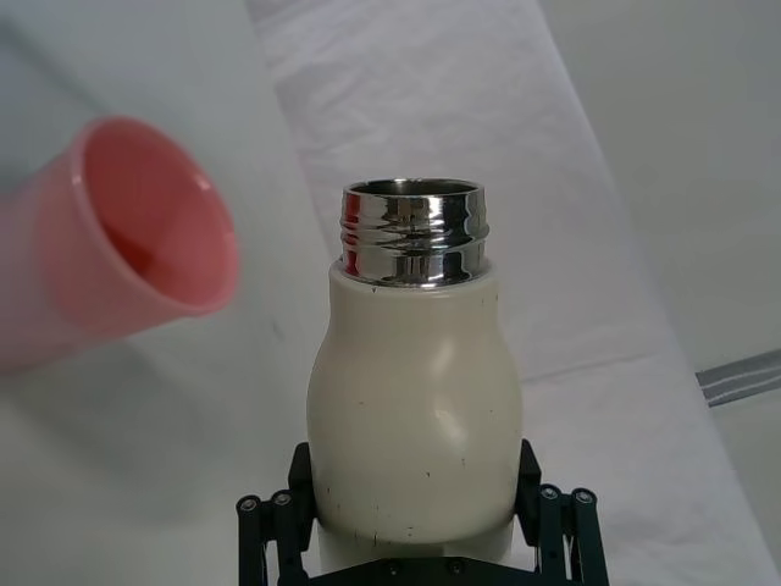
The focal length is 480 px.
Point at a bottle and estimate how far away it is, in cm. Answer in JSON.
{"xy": [413, 403], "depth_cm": 12.9}
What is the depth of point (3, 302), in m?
0.139
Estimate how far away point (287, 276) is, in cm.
40.8
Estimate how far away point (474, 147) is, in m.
0.552
